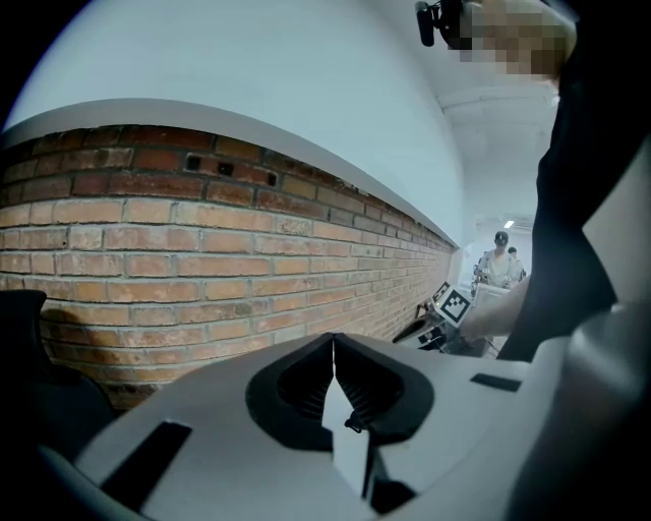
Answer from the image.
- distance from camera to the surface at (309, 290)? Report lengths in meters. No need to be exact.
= 0.51
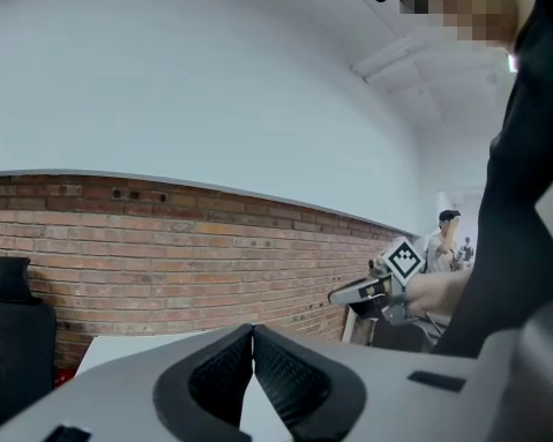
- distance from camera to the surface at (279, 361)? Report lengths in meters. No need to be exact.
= 0.07
